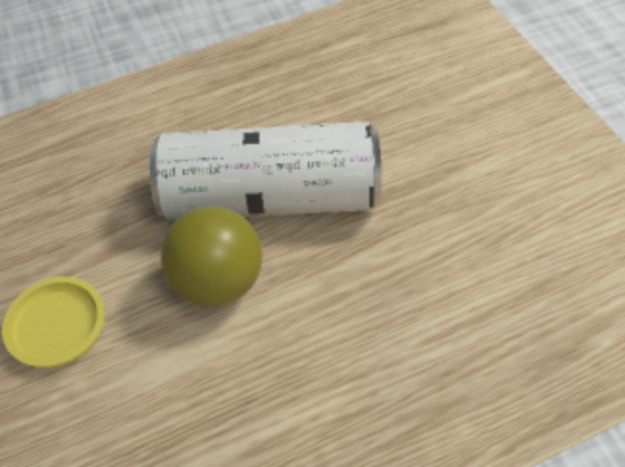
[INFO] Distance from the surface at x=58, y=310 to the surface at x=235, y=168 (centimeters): 13.2 centimeters
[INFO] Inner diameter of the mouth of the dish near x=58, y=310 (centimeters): 5.0 centimeters
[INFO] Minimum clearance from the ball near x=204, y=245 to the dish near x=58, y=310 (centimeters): 4.1 centimeters
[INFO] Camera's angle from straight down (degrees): 36 deg
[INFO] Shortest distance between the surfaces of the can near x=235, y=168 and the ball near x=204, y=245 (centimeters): 0.6 centimeters
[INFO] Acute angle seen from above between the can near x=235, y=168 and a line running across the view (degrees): 2 deg
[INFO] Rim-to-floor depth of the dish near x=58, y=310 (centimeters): 0.7 centimeters
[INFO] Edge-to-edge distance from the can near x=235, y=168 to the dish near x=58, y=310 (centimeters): 5.7 centimeters
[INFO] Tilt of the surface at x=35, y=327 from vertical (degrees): 90 deg
